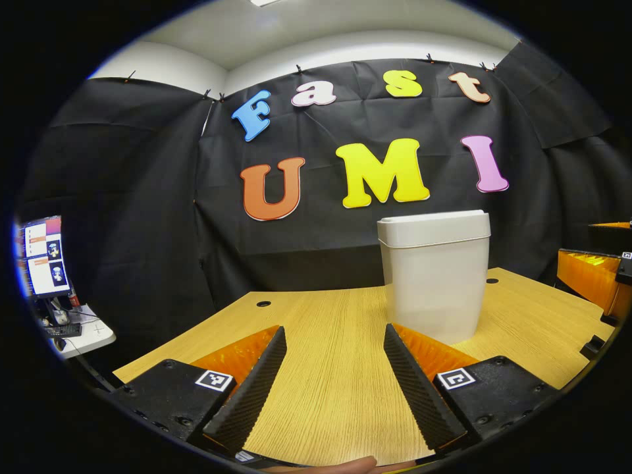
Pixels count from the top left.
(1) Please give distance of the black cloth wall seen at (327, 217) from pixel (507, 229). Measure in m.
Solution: 0.786 m
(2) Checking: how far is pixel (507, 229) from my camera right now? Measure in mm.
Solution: 616 mm
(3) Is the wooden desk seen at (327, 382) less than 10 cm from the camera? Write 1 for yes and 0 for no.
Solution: 0
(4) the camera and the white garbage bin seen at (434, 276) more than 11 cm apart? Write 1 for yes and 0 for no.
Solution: 1
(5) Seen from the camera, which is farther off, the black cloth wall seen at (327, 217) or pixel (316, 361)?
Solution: The black cloth wall seen at (327, 217)
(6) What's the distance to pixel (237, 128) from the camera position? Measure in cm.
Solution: 87.8 cm
